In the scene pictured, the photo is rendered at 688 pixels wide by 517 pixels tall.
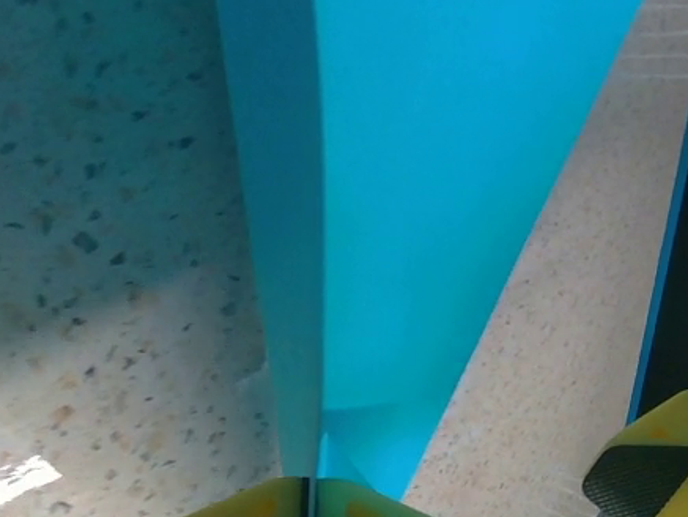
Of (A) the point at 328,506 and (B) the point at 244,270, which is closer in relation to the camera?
(A) the point at 328,506

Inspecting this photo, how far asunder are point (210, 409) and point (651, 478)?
0.342 ft

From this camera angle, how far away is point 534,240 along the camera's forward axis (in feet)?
0.927

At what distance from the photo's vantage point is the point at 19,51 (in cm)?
9.2

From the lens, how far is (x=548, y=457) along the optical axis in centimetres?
38.0

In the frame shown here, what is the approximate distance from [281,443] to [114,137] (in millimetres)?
75

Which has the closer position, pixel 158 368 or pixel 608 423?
pixel 158 368

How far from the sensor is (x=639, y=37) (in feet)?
1.125

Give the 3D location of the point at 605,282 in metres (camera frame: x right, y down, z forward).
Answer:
(0.163, 0.016, 0.395)

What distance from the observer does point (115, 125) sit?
0.108 metres

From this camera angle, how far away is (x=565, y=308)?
0.341 metres

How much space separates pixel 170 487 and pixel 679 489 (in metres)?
0.118

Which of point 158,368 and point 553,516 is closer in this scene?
point 158,368

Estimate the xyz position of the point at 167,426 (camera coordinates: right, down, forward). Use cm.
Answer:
(-3.9, 3.7, 13.1)

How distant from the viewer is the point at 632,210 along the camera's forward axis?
40.9 centimetres

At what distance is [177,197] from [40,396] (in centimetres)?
4.5

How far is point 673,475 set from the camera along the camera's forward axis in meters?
0.144

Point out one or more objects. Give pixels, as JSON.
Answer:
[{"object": "paper plane", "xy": [460, 145]}]
